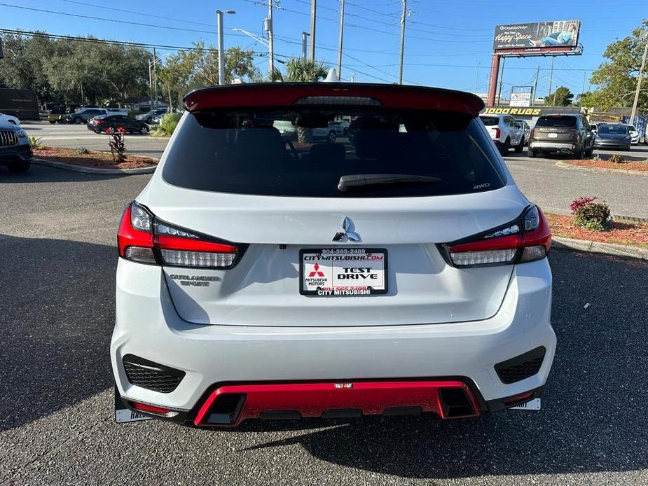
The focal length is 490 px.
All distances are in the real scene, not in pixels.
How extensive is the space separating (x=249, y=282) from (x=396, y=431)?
1.32 m

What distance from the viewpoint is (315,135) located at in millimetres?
2342

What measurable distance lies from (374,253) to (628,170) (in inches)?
636

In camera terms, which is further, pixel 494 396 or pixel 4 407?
pixel 4 407

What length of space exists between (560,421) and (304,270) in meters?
1.85

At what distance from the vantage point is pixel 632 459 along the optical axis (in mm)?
2475

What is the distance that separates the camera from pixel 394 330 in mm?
2018

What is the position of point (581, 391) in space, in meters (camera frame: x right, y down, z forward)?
(1.63, 0.94, 3.09)

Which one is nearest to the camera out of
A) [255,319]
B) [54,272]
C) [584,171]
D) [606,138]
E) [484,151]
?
[255,319]

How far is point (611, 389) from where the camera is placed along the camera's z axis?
3117mm

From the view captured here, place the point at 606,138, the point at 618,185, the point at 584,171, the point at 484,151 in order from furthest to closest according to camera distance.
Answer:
1. the point at 606,138
2. the point at 584,171
3. the point at 618,185
4. the point at 484,151

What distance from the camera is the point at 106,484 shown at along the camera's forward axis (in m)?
2.26

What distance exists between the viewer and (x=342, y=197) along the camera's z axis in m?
2.04

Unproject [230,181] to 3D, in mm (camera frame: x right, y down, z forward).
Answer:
(-406, -268, 2111)

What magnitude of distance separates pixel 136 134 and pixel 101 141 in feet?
41.6

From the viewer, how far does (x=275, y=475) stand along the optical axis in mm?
2348

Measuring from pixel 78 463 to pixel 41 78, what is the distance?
77.1m

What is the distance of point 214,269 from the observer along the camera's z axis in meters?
1.98

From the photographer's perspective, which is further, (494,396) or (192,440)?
(192,440)

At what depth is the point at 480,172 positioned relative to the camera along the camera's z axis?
7.48 ft

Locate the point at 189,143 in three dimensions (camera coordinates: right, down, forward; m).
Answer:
(-0.63, -0.46, 2.27)

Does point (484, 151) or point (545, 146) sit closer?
point (484, 151)

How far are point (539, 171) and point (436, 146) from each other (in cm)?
1455
